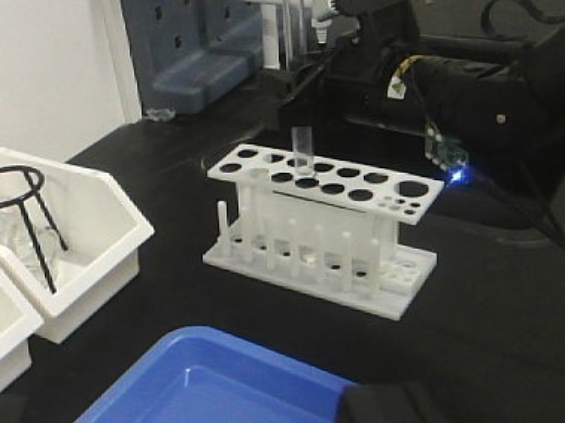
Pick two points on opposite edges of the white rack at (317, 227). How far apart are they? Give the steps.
Real size ≈ 13.4 cm
Endpoints: (299, 290), (338, 161)
Size in the image = √((338 − 299)² + (290 − 161)²) = 135 px
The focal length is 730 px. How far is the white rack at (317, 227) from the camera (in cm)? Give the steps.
Depth = focal length × real size / size in the image = 730 × 13.4 / 135 = 72.5 cm
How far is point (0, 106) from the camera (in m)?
0.921
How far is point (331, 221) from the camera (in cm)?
69.2
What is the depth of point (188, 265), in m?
0.789
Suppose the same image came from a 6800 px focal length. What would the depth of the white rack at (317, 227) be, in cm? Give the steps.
Depth = focal length × real size / size in the image = 6800 × 13.4 / 135 = 675.0 cm
